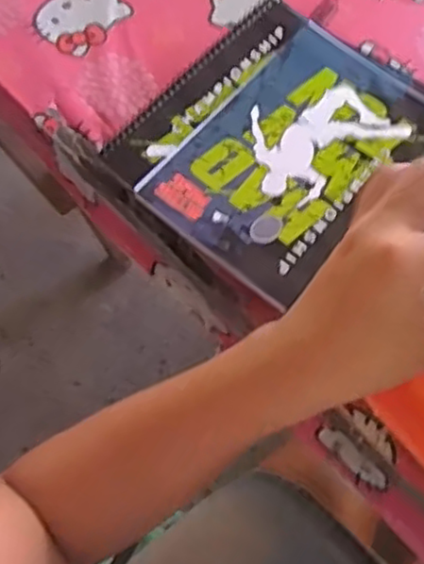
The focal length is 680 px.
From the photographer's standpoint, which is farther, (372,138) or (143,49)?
(143,49)

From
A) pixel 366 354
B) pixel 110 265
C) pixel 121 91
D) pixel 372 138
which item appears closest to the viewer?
pixel 366 354

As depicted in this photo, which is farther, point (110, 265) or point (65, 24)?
point (110, 265)

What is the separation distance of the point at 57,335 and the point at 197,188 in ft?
3.425

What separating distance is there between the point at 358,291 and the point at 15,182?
1330 millimetres

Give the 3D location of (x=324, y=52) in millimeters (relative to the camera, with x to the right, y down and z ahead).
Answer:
(88, -180, 524)

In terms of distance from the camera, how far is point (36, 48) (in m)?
0.595

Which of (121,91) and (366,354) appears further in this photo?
(121,91)

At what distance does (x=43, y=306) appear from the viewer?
1.475m

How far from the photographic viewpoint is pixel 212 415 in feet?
1.115

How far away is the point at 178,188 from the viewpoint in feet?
1.609

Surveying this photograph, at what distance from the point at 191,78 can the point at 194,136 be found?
0.180 ft

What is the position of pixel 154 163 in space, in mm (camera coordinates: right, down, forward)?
(-42, -88, 505)

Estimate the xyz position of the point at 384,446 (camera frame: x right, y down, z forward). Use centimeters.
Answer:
(11.2, 10.6, 44.2)

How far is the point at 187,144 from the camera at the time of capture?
0.503 metres

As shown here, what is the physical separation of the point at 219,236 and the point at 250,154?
6.9 centimetres

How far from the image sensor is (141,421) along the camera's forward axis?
0.366m

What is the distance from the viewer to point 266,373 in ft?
1.066

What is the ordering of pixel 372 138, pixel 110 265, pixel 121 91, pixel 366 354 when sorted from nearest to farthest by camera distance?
pixel 366 354 → pixel 372 138 → pixel 121 91 → pixel 110 265

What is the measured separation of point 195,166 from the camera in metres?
0.495

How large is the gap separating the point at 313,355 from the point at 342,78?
285mm

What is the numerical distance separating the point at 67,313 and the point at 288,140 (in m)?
1.049

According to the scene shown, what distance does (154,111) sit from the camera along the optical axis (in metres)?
0.519
